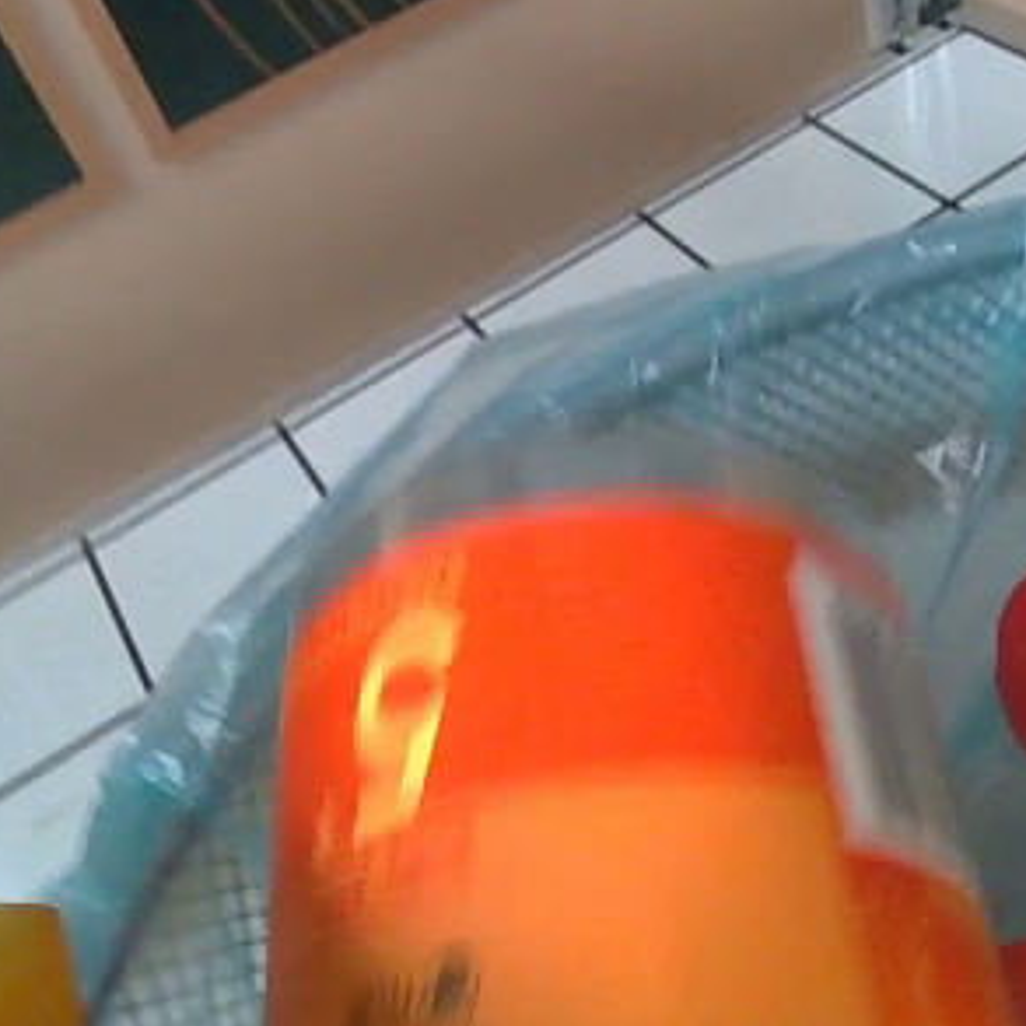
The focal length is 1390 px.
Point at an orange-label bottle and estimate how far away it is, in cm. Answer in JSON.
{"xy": [632, 1003], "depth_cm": 8.2}
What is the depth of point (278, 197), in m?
0.66
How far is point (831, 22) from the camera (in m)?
0.77
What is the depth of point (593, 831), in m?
0.09
